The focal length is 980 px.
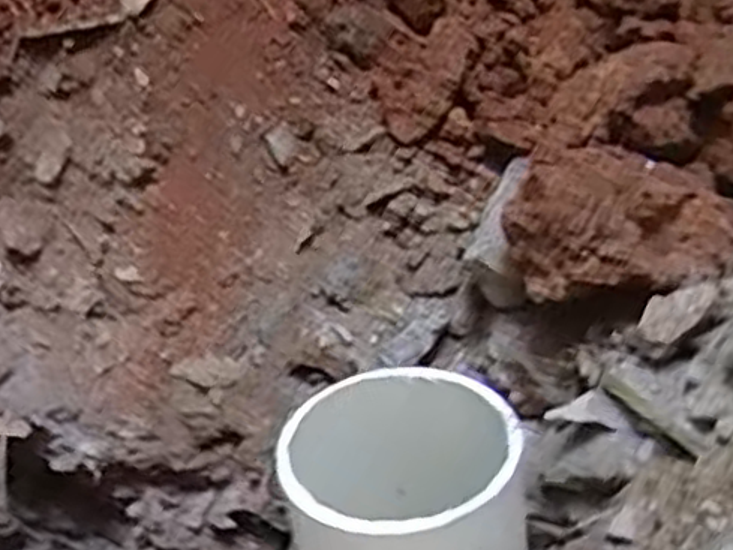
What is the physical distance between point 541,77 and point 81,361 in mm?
356

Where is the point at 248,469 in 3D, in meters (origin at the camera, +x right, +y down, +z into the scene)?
(-0.079, 0.130, 0.649)

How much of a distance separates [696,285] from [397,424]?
222mm

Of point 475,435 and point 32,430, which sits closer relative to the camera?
point 475,435

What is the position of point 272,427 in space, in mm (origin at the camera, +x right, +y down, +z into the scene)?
(-62, 101, 643)

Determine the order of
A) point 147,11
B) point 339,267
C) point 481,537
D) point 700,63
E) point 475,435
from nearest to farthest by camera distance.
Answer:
point 481,537, point 475,435, point 700,63, point 339,267, point 147,11

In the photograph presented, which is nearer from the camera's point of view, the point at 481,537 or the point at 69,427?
the point at 481,537

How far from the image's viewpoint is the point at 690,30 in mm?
625

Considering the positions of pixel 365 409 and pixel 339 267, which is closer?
pixel 365 409

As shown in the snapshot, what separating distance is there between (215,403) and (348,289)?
117mm

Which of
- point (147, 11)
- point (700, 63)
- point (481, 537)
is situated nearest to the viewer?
point (481, 537)

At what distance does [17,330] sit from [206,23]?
0.270 metres

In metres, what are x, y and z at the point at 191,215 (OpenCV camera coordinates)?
(-0.123, -0.042, 0.695)

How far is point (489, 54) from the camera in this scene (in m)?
0.668

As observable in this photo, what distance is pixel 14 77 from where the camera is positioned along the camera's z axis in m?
0.686

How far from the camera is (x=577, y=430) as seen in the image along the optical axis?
0.552m

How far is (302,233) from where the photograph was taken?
674 mm

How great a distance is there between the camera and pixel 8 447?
24.70 inches

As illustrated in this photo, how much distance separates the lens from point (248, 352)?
0.653 meters

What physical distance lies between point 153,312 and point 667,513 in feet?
1.215

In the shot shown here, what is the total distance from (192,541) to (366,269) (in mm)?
220

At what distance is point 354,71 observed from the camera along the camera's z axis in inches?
27.69

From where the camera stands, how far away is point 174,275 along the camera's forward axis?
0.678 metres
